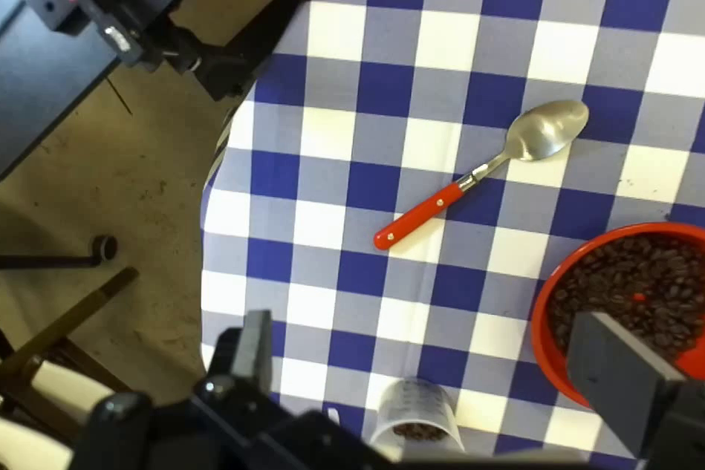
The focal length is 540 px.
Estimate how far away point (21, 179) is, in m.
1.378
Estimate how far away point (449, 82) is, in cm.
44.0
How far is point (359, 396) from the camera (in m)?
0.555
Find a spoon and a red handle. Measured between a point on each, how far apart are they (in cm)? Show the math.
Spoon: pixel (548, 125), depth ≈ 42.8 cm
Red handle: pixel (443, 199), depth ≈ 46.4 cm
Difference across the image ≈ 9.2 cm
Depth difference = 46.4 - 42.8 = 3.6 cm
Total distance = sqrt(difference across the image^2 + depth difference^2) = sqrt(9.2^2 + 3.6^2) = 9.9 cm
